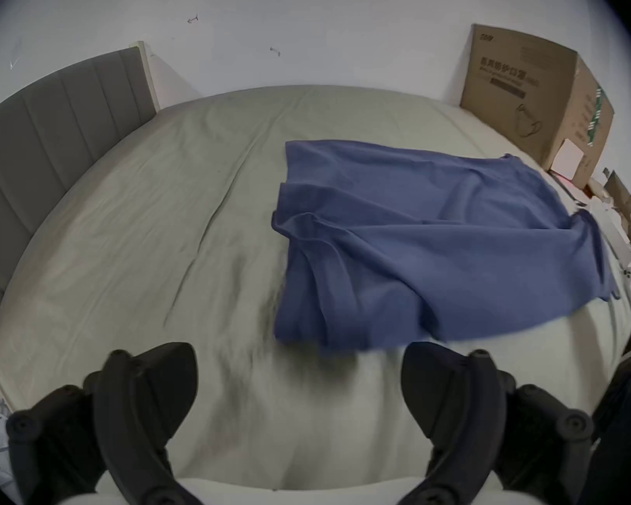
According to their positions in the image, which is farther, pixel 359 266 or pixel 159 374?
pixel 359 266

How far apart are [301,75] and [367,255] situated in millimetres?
944

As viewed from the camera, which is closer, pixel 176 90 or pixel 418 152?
pixel 418 152

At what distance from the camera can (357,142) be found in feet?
1.12

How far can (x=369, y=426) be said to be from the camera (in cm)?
11.2

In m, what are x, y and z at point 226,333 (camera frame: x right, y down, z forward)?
(-0.065, 0.061, 0.149)

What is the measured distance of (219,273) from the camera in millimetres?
182

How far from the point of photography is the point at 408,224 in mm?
206

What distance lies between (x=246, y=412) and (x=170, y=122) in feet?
2.50

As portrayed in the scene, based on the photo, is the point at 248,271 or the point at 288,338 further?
the point at 248,271

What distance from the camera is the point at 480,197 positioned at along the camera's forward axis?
0.26 m

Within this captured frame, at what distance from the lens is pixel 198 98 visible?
28.86 inches

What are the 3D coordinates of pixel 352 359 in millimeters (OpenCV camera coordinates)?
(27, 74, 142)

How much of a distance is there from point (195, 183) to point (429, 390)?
33.0cm

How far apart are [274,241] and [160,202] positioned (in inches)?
7.25

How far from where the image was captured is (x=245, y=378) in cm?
13.0

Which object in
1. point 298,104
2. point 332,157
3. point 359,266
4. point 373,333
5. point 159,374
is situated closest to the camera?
point 159,374

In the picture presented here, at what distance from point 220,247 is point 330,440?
0.19 m

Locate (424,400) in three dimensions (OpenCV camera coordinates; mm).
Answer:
(44, 59, 68)

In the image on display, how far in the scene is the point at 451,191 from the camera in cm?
26.7

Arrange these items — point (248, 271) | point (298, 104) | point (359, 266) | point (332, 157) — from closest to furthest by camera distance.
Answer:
1. point (359, 266)
2. point (248, 271)
3. point (332, 157)
4. point (298, 104)

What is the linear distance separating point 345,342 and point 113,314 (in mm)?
212

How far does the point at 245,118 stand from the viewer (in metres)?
0.45
